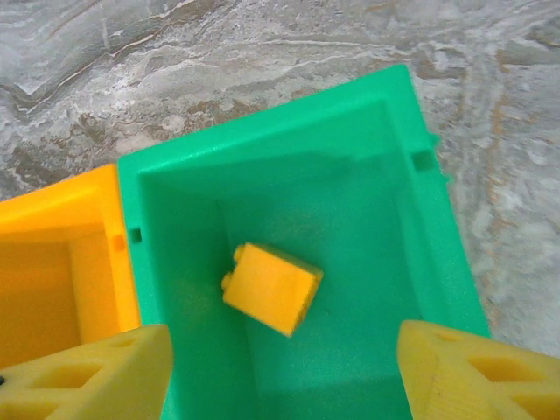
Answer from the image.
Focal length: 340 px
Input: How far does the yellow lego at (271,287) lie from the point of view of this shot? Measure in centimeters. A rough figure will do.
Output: Roughly 17 cm
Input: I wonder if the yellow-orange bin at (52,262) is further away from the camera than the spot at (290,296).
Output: Yes
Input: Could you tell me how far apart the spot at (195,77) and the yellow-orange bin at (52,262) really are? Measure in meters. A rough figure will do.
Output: Roughly 0.16 m
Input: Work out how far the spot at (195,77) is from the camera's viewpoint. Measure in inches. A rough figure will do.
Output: Roughly 9 in
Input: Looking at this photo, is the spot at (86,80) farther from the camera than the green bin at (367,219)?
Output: Yes
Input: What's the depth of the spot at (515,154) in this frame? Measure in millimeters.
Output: Roughly 174 mm
